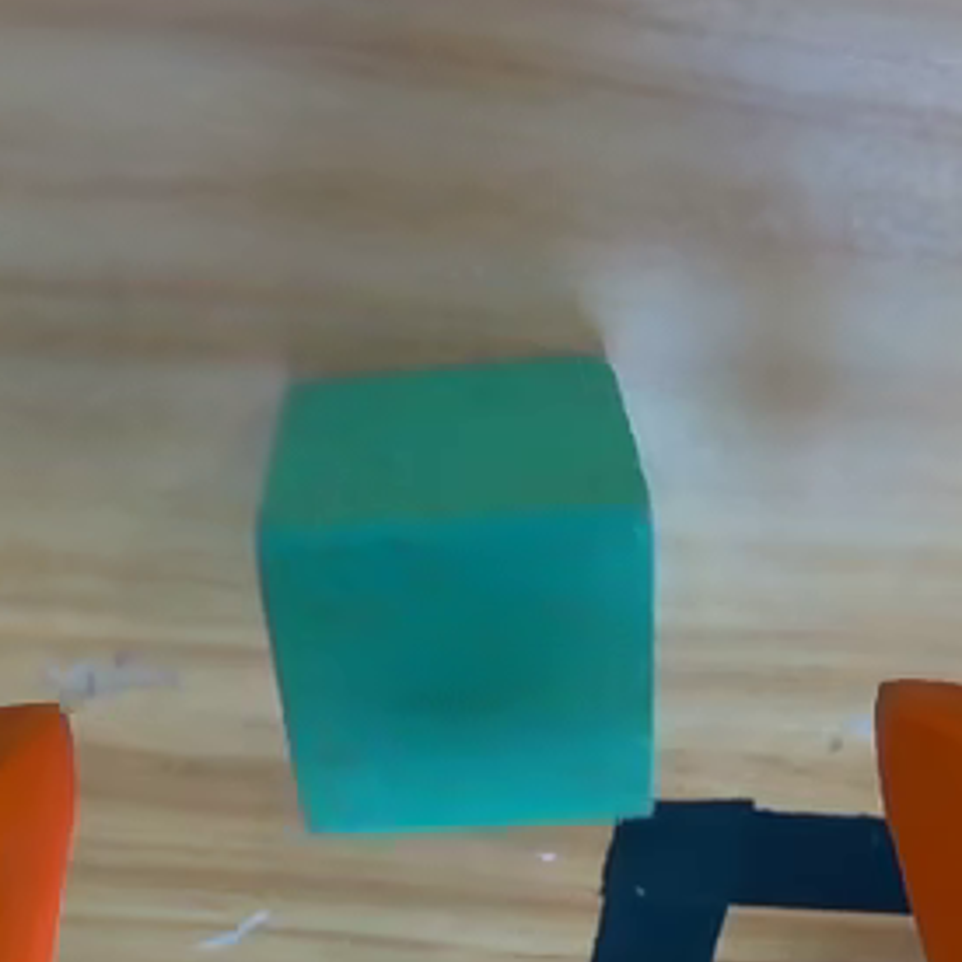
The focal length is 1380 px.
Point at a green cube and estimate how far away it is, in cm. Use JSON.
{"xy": [453, 533], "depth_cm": 13.8}
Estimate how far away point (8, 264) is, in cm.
16.4
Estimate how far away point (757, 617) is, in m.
0.189
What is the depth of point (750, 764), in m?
0.204
